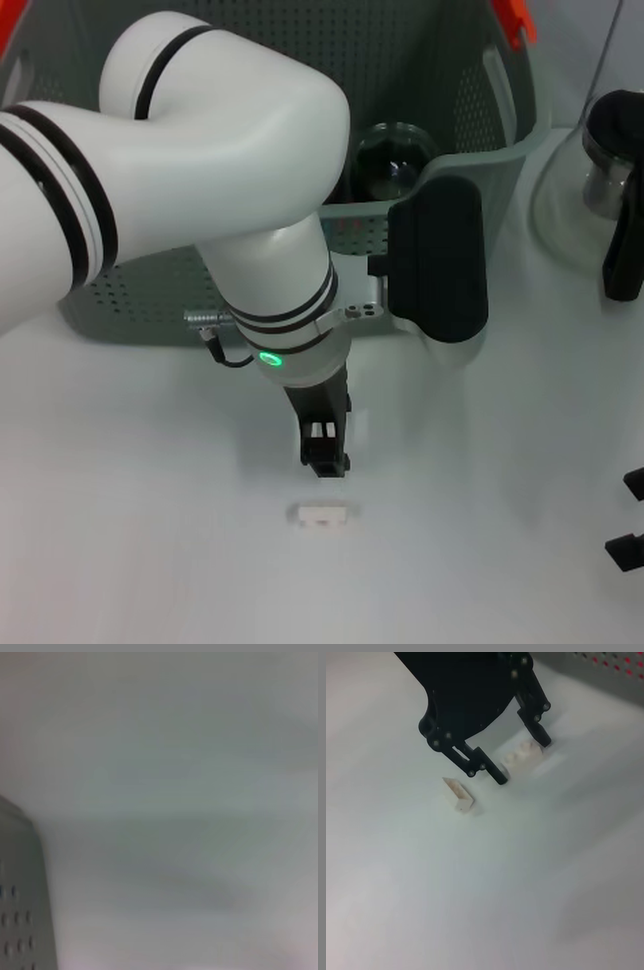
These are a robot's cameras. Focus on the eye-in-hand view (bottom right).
Between the spot at pixel (602,832) and the block at (523,756), the one that lies farther from the camera is the block at (523,756).
Along the camera's viewing axis, the spot at pixel (546,811) is 11.6 in out.
The distance between the lens and the spot at pixel (547,715) is 13.6 in.
Of the spot at pixel (559,734) and the spot at pixel (594,957), the camera is closer to the spot at pixel (594,957).
